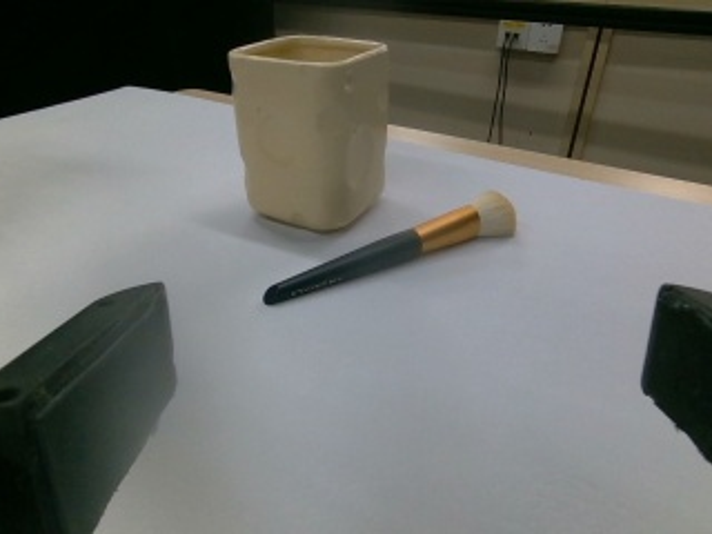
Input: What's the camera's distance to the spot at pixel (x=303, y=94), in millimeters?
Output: Close to 269 mm.
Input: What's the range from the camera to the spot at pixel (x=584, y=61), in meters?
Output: That's 1.302 m.
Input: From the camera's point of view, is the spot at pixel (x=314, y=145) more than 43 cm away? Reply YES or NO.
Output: NO
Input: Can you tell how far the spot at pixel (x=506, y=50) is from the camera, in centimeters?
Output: 137.2 cm, roughly.
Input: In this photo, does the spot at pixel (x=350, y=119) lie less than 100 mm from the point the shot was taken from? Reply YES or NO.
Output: NO
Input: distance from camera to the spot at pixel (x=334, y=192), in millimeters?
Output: It's roughly 304 mm from the lens.
